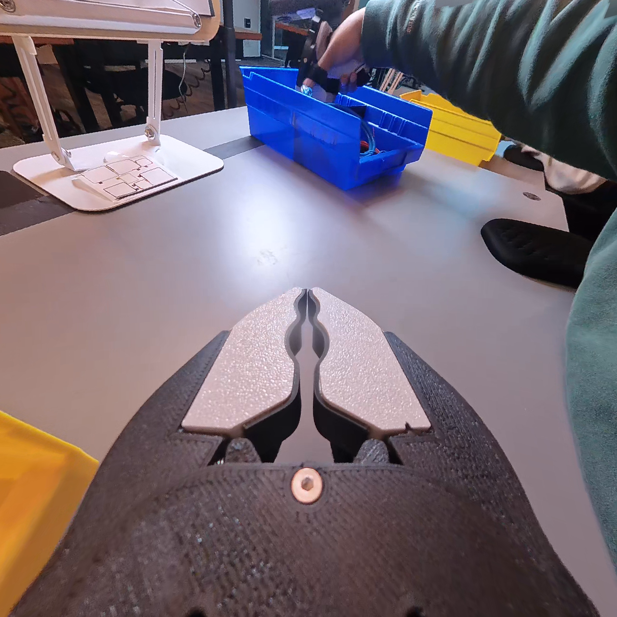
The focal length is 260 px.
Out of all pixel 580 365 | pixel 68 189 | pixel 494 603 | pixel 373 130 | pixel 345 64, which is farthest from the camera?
pixel 373 130

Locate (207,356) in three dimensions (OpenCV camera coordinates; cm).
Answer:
(-3.3, 1.6, 8.4)

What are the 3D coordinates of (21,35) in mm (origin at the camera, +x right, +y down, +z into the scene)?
(-235, -224, 212)

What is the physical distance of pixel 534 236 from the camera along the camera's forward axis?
38.4 cm

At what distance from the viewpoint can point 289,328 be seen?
97 mm

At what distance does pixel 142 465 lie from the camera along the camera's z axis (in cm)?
5.6

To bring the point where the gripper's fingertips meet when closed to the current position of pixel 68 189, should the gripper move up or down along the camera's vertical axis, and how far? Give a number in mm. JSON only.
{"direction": "up", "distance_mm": 134}

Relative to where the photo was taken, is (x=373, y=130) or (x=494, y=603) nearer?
(x=494, y=603)

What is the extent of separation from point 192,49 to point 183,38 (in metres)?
1.863

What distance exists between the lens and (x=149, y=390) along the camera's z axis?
0.600 ft

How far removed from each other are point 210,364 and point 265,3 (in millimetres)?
7106

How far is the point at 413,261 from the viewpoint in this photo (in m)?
0.333

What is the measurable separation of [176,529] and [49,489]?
10.8 cm

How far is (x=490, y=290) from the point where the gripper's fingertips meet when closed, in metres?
0.281

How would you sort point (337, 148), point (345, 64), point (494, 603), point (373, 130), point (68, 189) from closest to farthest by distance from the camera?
point (494, 603)
point (68, 189)
point (337, 148)
point (345, 64)
point (373, 130)

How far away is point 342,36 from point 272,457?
576mm

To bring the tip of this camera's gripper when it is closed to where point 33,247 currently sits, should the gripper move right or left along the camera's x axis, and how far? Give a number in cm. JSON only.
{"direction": "left", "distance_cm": 26.5}

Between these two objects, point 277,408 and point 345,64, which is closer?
point 277,408

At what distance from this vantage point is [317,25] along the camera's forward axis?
414 millimetres

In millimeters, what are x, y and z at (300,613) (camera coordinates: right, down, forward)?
(-1, 43, 36)

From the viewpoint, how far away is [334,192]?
0.424 metres

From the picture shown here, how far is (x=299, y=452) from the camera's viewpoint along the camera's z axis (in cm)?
17.2

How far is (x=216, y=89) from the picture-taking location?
2.049m

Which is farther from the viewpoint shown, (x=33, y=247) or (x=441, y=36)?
(x=441, y=36)

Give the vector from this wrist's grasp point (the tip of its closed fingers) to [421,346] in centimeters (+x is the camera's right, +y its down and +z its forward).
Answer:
(10.7, 4.5, 10.1)

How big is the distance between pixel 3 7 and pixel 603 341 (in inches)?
21.13

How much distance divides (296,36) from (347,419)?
158.68 inches
